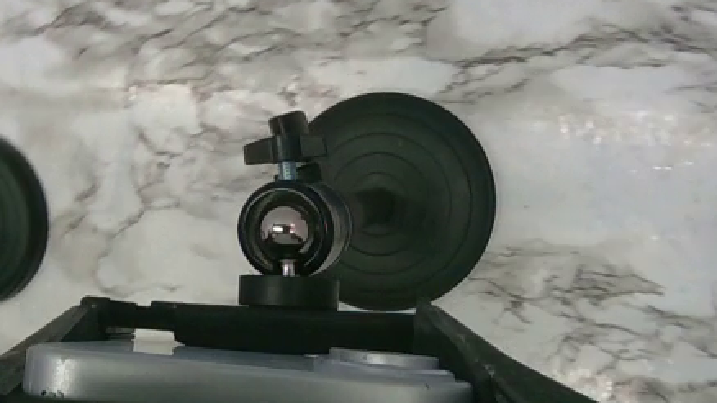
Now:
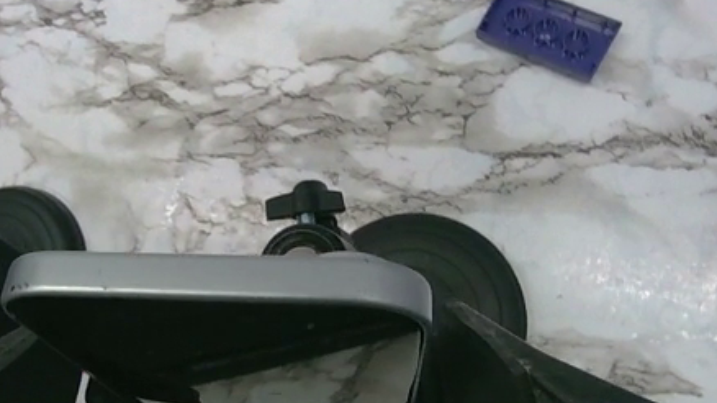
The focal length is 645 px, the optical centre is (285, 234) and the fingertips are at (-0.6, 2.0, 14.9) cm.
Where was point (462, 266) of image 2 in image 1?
[428, 184]
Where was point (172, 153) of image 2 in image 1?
[119, 81]
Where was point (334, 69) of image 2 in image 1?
out of view
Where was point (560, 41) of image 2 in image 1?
out of view
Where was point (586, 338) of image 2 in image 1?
[553, 246]
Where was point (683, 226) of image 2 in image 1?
[649, 128]
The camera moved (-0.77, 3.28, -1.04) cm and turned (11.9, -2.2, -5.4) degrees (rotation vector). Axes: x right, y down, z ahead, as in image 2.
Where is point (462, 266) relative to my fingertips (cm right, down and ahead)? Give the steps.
In image 1: (428, 184)
Lens distortion: small
Without the rotation = (428, 184) rotated by (-11.9, 2.2, 5.4) degrees = (453, 334)
Disparity in y = 334 − 266 = 68 px
Pixels from centre = 334 − 234 = 100 px
Depth = (focal length × move down − pixels from centre × move ahead) ÷ disparity = (645 × 3.28 − 100 × (-1.04)) ÷ 68 = (2115.6 − (-104)) ÷ 68 = 2219.6 ÷ 68 = 32.6 cm
Right of the camera = (x − centre x) × depth ÷ focal length = (462 − 285) × 32.6 ÷ 645 = 8.9 cm
Down from the camera = (y − centre y) × depth ÷ focal length = (266 − 234) × 32.6 ÷ 645 = 1.6 cm
Offset = (right, down, depth) − fingertips = (8.9, 1.6, 32.6) − (-0.6, 2.0, 14.9) = (9.5, -0.4, 17.7) cm
Would the fingertips close on that exact spot? no
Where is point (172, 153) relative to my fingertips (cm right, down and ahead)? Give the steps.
In image 1: (119, 81)
Lens distortion: small
Without the rotation = (119, 81) rotated by (-11.9, 2.2, 5.4) degrees = (158, 205)
Disparity in y = 205 − 153 = 52 px
Pixels from centre = 205 − 234 = -29 px
Depth = (focal length × move down − pixels from centre × move ahead) ÷ disparity = (645 × 3.28 − (-29) × (-1.04)) ÷ 52 = (2115.6 − 30.16) ÷ 52 = 2085.44 ÷ 52 = 40.1 cm
Right of the camera = (x − centre x) × depth ÷ focal length = (172 − 285) × 40.1 ÷ 645 = -7.0 cm
Down from the camera = (y − centre y) × depth ÷ focal length = (153 − 234) × 40.1 ÷ 645 = -5.0 cm
Offset = (right, down, depth) − fingertips = (-7.0, -5.0, 40.1) − (-0.6, 2.0, 14.9) = (-6.4, -7.0, 25.2) cm
Would the fingertips close on that exact spot? no
